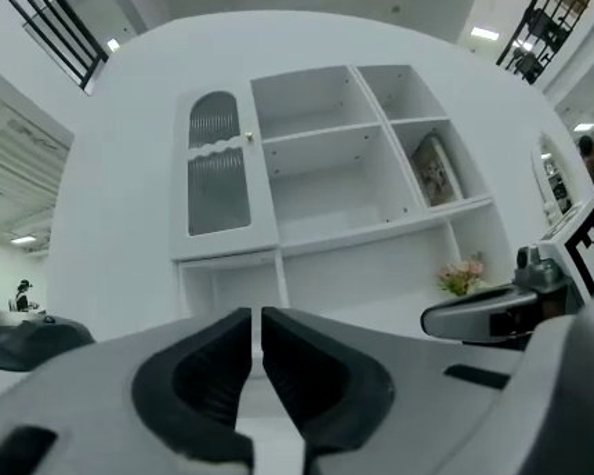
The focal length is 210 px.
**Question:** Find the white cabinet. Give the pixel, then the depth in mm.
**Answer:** 344,166, 825mm

